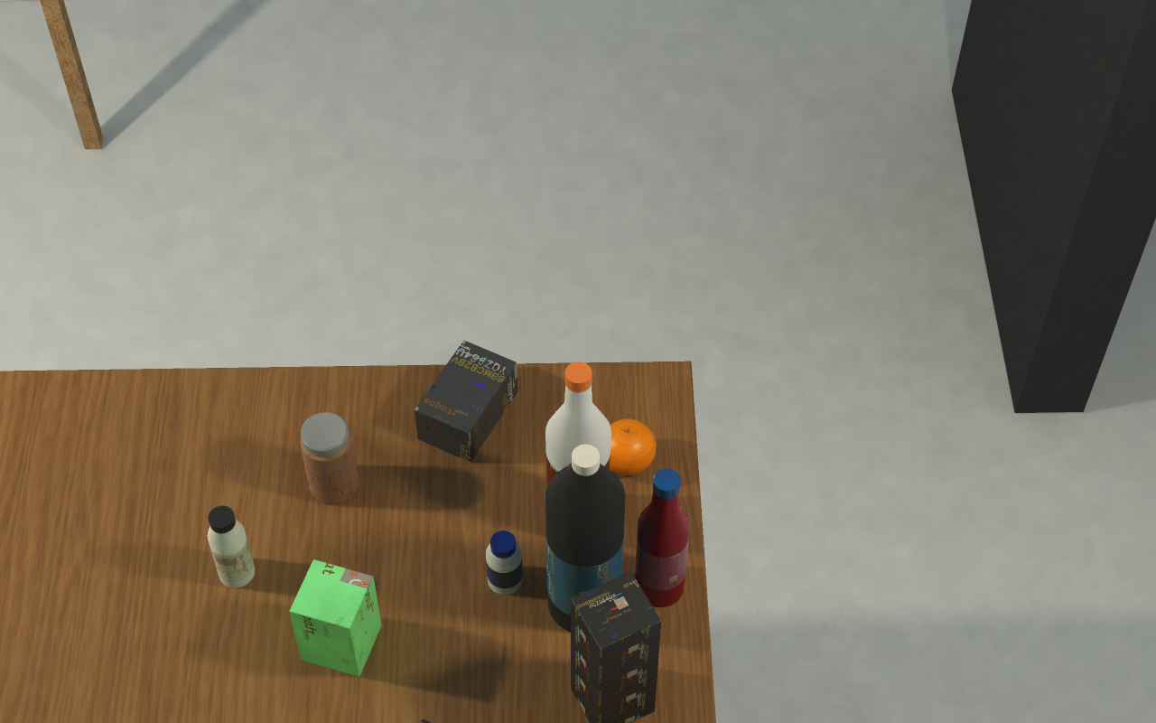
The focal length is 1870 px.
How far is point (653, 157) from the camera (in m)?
3.771
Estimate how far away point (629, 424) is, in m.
2.316
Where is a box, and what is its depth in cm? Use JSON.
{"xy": [614, 652], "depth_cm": 198.3}
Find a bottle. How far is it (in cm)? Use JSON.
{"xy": [582, 530], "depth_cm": 202.6}
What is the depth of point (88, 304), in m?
3.541
